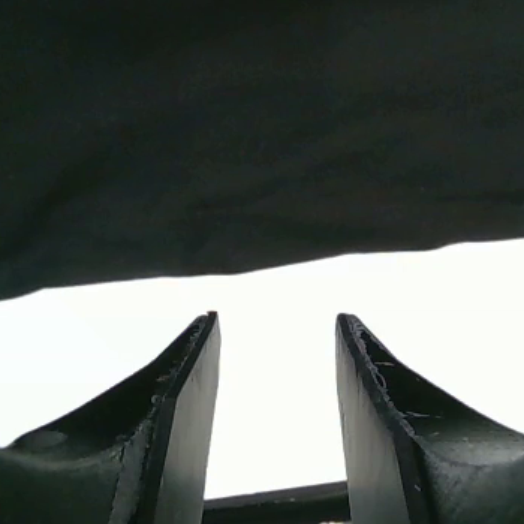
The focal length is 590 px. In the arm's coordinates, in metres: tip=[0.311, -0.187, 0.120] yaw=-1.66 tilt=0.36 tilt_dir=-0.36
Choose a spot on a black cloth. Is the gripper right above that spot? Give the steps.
Black cloth: at (59, 87)
Going straight down, the gripper lands at: (251, 168)
Gap right in the picture ≈ -0.070 m
Gap up in the picture ≈ 0.037 m
Picture right, in the arm's axes = (cos(yaw), sin(yaw)) = (cos(-1.66), sin(-1.66)) = (-0.089, -0.996)
Picture up, in the arm's axes = (-sin(yaw), cos(yaw)) = (0.996, -0.089)
Move = gap right · picture right + gap up · picture up = -0.070 · (-0.089, -0.996) + 0.037 · (0.996, -0.089) = (0.043, 0.066) m
Goal = tip + move = (0.311, -0.187) + (0.043, 0.066) = (0.354, -0.121) m
Distance to move = √(0.043² + 0.066²) = 0.079 m
Lined up (within 0.02 m)? 0.079 ≥ 0.02, so no
